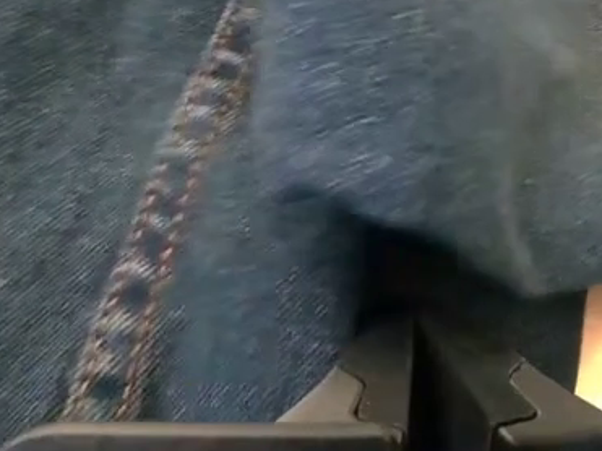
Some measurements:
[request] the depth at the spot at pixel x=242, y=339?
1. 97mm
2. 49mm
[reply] 1.
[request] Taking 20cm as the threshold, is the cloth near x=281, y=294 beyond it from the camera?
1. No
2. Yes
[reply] 1.
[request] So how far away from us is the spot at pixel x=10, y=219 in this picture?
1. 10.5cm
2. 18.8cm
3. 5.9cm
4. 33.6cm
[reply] 1.
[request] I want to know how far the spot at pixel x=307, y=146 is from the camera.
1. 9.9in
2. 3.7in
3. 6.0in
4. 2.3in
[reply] 2.
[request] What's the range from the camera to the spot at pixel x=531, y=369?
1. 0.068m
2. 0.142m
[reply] 1.
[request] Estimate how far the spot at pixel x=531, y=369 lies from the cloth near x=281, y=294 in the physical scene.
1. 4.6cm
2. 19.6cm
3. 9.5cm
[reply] 1.
